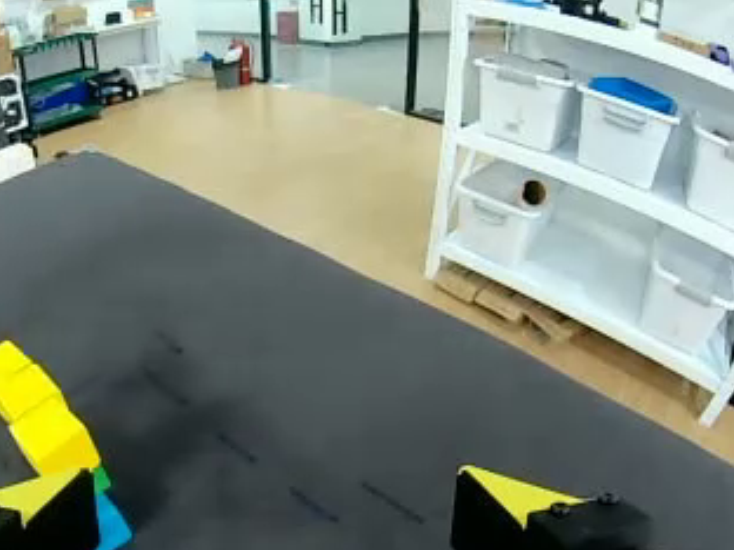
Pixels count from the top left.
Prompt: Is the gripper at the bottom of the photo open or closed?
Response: It is open.

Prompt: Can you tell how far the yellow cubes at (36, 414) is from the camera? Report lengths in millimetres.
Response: 194mm

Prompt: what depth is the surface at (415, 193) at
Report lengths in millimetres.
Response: 2443mm

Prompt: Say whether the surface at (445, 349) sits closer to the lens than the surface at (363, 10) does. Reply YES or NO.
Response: YES

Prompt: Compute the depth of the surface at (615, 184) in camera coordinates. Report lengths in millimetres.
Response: 1253mm

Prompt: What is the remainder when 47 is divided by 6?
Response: The remainder is 5.

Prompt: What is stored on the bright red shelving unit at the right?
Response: The shelving unit is white; it holds plastic bins.

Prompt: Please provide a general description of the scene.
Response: A gripper with yellow and black fingers is positioned over a dark work surface, with several brightly coloured blocks at the left. Beyond it is a room with a light brown floor, a shelving unit holding plastic bins, and further equipment along the far wall.

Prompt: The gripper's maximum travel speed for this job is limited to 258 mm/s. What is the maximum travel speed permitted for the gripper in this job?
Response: The maximum permitted travel speed is 258 mm/s.

